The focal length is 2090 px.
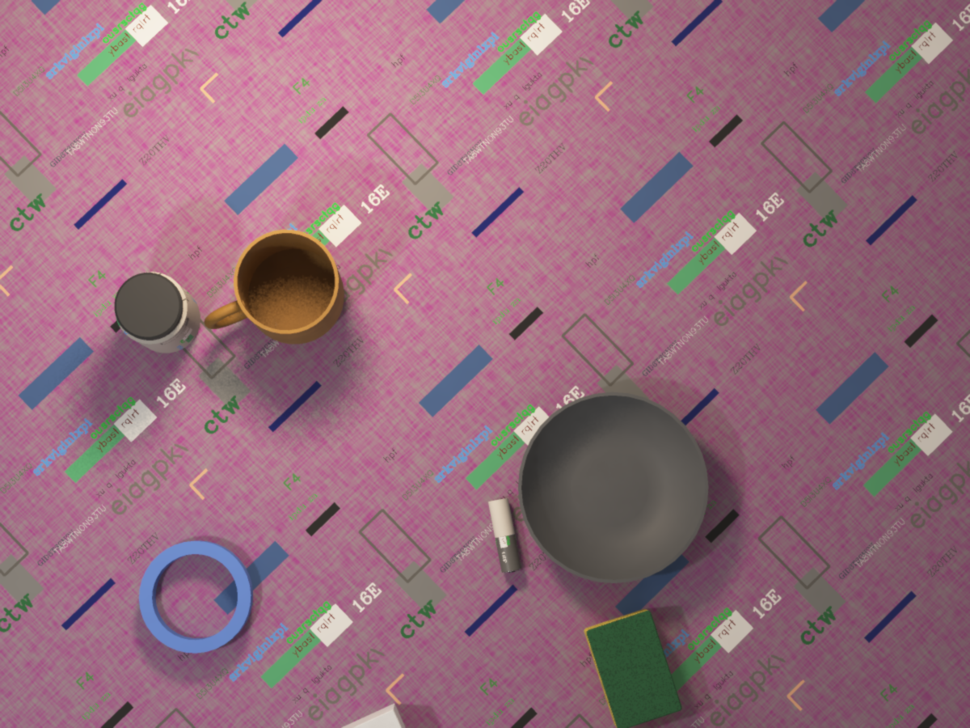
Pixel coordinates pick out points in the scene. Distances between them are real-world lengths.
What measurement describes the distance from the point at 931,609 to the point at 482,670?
0.41 meters

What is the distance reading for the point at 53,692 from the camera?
1.88 metres

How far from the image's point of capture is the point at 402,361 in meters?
1.90

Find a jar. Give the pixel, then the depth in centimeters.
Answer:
[157,312], 177.2 centimeters

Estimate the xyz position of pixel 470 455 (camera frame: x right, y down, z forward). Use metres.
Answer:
(-0.014, 0.083, 1.899)

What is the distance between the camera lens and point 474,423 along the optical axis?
74.85 inches

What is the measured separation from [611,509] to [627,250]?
0.776 ft

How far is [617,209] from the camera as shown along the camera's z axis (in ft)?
6.29

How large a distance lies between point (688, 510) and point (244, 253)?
45.7 centimetres

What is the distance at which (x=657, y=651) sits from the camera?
1.86 meters

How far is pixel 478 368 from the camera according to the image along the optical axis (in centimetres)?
190.5

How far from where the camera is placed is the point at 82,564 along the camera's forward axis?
1.88 meters

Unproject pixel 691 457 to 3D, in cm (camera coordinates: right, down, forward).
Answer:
(18.5, 8.4, 187.5)

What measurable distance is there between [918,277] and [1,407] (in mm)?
844

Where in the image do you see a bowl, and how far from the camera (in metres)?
(613, 487), 1.896 metres

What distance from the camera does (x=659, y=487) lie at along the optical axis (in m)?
1.90
